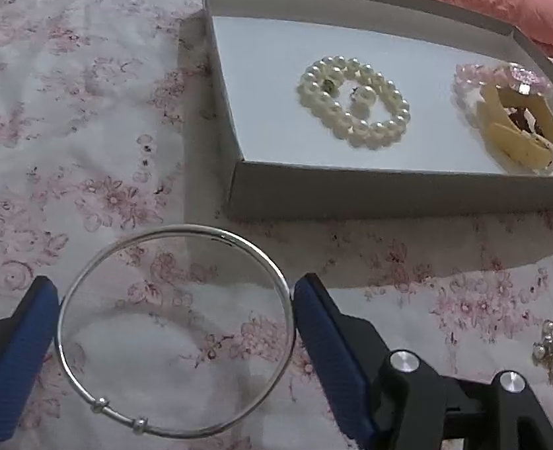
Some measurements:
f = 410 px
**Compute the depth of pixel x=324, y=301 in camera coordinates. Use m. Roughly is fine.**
0.11 m

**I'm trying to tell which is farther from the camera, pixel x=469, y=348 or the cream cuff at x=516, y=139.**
the cream cuff at x=516, y=139

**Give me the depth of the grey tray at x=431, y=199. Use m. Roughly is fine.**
0.18 m

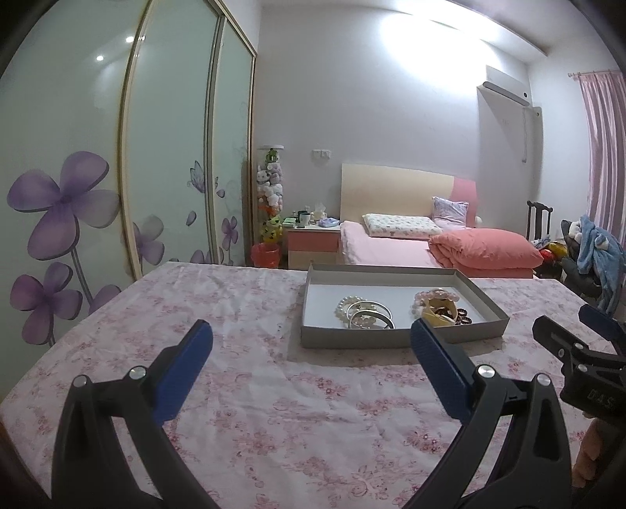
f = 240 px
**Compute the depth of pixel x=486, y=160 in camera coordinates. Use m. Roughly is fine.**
2.01 m

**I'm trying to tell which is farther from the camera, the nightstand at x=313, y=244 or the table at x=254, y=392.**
the nightstand

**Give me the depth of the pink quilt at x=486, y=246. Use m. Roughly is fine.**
1.11 m

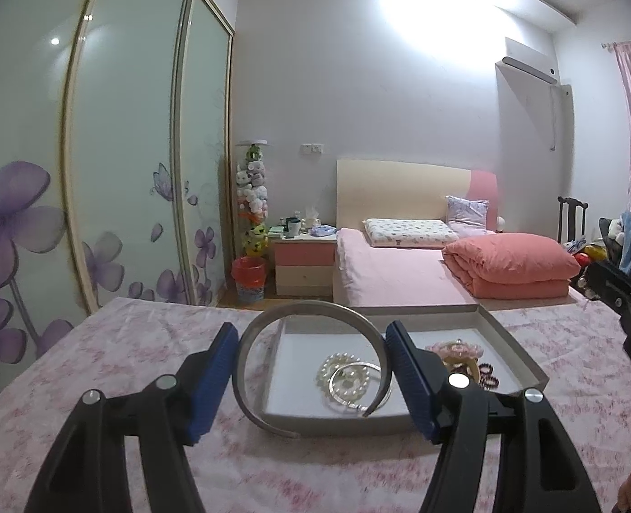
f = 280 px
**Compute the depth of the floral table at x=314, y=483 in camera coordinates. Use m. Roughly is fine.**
0.17 m

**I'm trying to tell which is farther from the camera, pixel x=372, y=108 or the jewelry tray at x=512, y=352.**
pixel x=372, y=108

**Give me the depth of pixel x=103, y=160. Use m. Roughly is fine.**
0.76 m

